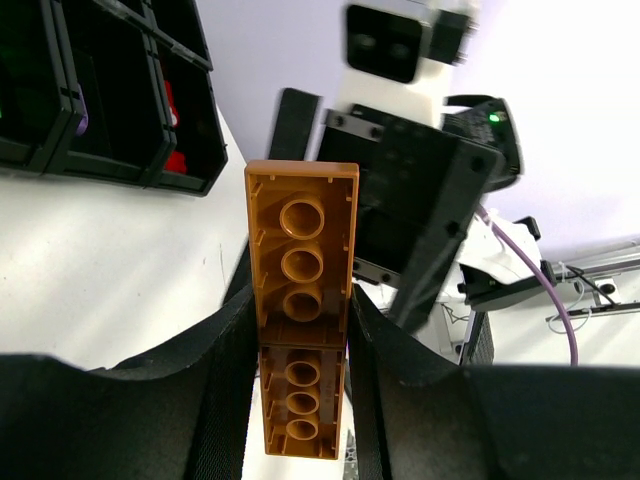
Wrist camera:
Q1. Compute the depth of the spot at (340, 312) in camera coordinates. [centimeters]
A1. 13.7cm

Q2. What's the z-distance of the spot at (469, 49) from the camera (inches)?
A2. 24.9in

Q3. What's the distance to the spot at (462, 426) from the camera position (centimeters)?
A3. 4.0cm

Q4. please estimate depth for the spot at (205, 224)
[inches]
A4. 23.7in

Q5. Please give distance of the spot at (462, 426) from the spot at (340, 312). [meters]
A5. 0.097m

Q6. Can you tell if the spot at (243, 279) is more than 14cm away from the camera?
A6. yep

